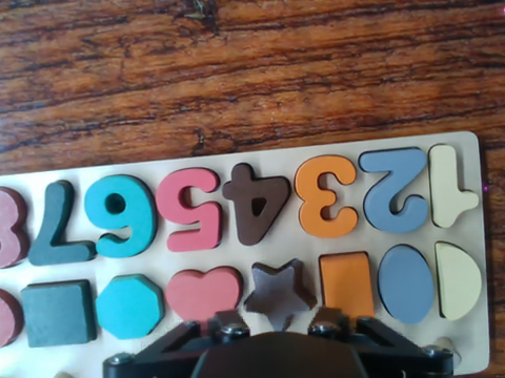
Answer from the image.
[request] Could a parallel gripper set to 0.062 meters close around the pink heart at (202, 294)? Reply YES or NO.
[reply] YES
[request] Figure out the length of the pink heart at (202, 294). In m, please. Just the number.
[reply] 0.042
